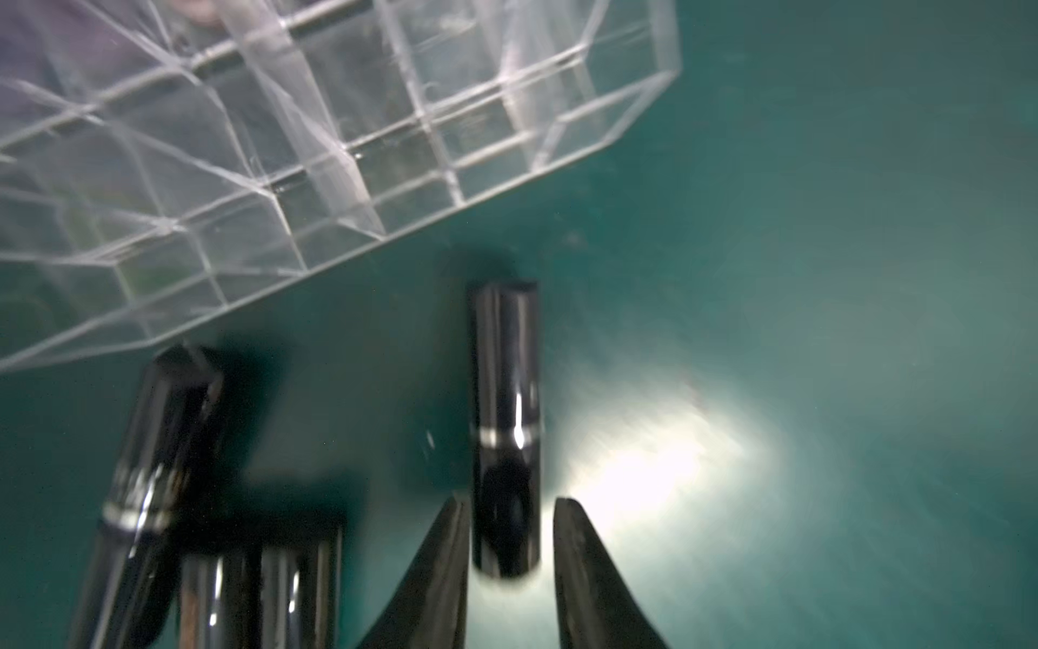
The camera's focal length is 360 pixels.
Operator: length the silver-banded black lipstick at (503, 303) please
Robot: 68 millimeters.
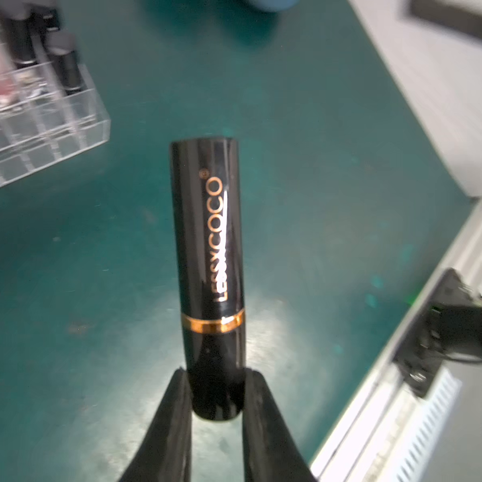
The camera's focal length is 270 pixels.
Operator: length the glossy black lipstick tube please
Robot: 79 millimeters.
